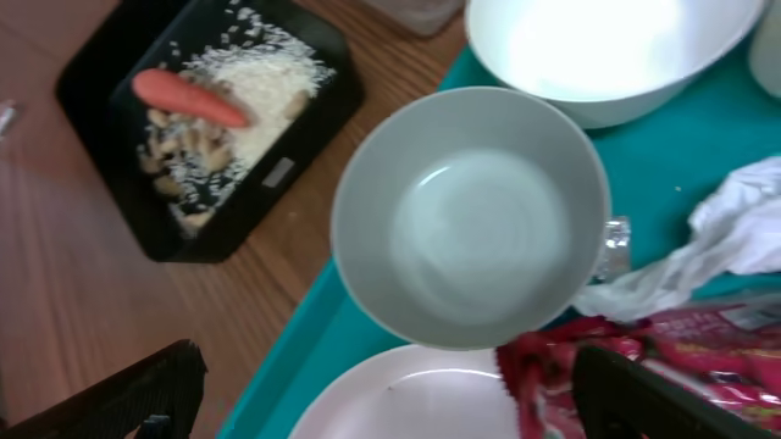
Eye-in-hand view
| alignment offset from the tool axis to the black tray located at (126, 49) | Left 10 inches, up 2 inches. |
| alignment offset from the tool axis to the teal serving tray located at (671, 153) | Right 5 inches, up 1 inch. |
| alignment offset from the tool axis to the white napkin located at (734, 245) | Right 5 inches, up 0 inches. |
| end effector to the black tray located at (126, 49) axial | 13 inches. |
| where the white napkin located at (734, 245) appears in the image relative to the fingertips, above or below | Above. |
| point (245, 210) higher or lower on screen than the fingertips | Higher. |
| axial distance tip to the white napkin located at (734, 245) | 2 inches. |
